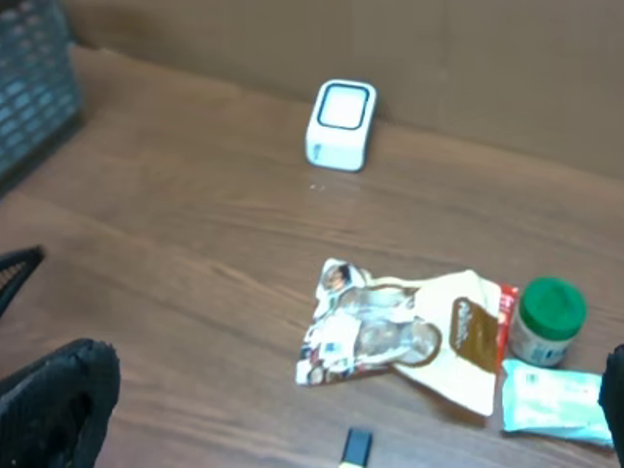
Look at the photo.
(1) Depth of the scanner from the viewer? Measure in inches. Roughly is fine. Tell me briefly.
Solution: The scanner sits 30in from the camera.
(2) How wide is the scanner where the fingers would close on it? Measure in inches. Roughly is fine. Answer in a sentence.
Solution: The span of the scanner from edge to edge is 4in.
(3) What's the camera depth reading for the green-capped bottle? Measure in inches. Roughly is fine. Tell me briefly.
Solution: The scene depth at the green-capped bottle is 20in.
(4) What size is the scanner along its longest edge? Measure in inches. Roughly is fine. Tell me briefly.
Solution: End to end, the scanner spans about 6in.
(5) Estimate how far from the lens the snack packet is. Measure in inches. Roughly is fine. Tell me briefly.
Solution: The snack packet appears at a camera distance of 21in.
